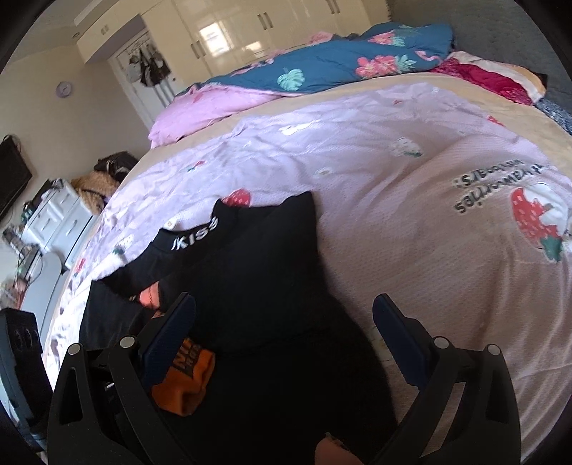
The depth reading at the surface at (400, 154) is 298 millimeters.
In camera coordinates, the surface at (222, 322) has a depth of 208 millimeters.
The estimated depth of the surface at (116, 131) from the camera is 2013 millimeters.
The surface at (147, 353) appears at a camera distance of 60 millimeters.
